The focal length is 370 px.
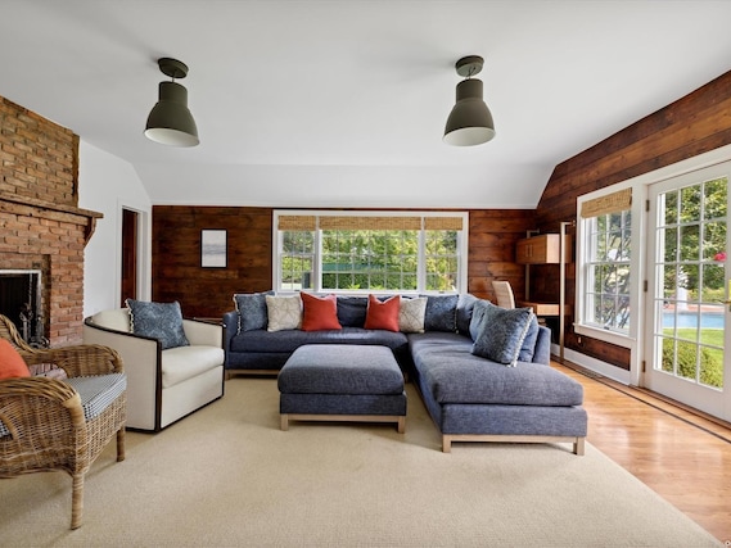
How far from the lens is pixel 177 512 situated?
1.61 m

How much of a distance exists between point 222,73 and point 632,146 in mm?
3670

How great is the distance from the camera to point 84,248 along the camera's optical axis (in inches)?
155

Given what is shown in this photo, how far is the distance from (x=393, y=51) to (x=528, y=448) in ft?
8.54

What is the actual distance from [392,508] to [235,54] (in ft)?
8.97

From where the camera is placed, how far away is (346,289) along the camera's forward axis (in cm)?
557

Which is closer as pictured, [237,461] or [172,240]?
[237,461]

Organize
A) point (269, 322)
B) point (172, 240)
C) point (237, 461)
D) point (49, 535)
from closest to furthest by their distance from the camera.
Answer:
point (49, 535) → point (237, 461) → point (269, 322) → point (172, 240)

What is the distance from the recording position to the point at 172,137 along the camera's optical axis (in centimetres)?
246

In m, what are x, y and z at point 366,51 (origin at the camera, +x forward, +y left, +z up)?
(2.30, -0.01, 1.39)

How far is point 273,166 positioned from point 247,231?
1152mm

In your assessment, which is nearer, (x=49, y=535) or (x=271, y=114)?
(x=49, y=535)

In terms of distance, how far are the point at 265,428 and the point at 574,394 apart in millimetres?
1985

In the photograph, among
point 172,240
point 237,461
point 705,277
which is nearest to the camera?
point 237,461

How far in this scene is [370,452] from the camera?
2.18 meters

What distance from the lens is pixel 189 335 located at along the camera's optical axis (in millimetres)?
3180

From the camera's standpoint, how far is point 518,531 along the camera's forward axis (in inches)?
61.0

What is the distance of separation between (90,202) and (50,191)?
0.53 m

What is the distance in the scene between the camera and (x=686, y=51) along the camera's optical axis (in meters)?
2.32

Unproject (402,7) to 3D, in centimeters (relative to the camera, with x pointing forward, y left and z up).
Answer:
(191, -19, 139)

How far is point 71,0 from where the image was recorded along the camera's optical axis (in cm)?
185

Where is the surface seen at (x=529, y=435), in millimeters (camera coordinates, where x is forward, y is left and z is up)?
(2210, -984, -970)

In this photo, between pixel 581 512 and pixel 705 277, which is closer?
pixel 581 512
